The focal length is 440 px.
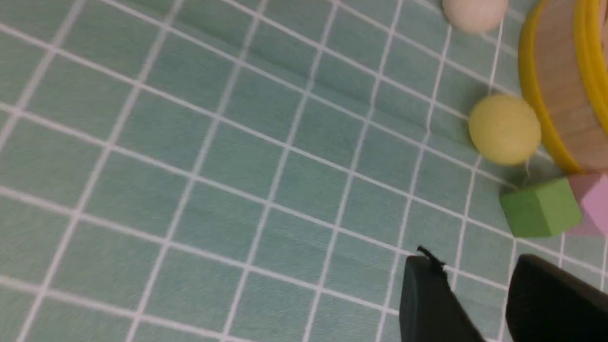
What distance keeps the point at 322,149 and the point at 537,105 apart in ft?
0.638

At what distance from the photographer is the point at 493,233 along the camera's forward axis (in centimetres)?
33.0

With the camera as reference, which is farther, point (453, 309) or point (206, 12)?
point (206, 12)

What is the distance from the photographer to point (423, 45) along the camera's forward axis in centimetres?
34.3

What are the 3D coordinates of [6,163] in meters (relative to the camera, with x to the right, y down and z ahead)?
(-0.151, -0.004, 0.225)

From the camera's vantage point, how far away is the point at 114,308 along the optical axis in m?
0.230

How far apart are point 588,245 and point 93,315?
1.206 feet

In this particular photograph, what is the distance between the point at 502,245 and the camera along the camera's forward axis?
331 millimetres

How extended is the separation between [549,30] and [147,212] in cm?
33.2

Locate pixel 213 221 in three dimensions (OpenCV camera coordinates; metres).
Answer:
(-0.053, 0.029, 0.257)

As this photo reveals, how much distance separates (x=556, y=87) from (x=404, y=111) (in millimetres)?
126

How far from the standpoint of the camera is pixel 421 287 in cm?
9.7

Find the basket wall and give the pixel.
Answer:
(557, 80)

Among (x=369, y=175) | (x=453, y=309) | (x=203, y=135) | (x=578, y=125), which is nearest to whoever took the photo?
(x=453, y=309)

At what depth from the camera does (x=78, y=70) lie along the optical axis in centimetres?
24.7

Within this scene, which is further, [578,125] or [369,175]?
[578,125]

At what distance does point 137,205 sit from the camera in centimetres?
24.3

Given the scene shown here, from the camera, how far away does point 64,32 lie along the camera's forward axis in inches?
9.76
